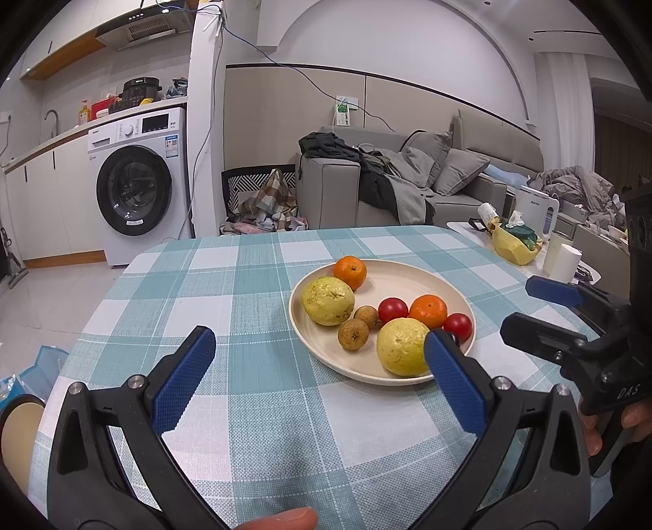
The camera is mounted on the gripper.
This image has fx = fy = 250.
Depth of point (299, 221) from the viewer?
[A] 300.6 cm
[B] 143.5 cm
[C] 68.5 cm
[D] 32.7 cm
[B]
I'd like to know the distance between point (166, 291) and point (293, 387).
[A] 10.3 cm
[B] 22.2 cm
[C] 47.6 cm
[B]
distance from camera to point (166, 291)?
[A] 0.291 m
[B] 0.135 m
[A]
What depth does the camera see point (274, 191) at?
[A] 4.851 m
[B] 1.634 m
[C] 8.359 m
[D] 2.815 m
[B]
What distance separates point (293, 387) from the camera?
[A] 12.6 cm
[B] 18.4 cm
[B]
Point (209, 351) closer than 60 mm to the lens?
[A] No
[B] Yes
[A]
